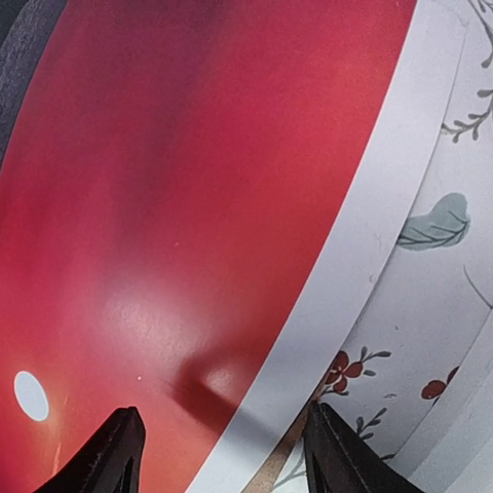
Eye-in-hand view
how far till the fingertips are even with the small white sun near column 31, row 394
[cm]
3.0 cm from the fingertips.
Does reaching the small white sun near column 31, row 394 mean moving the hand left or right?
The small white sun near column 31, row 394? left.
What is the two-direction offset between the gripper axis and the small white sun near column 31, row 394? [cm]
It's 8.5 cm left and 3.2 cm down in the gripper's frame.
